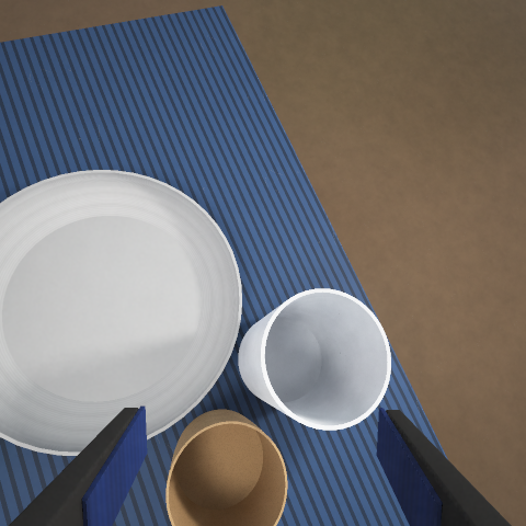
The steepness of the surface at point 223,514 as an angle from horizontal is 88°.
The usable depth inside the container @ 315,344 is 0.129 metres.
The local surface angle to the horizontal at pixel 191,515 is 89°.
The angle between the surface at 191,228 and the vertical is 63°.
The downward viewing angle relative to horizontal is 71°.
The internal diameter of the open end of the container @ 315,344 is 0.088 metres.
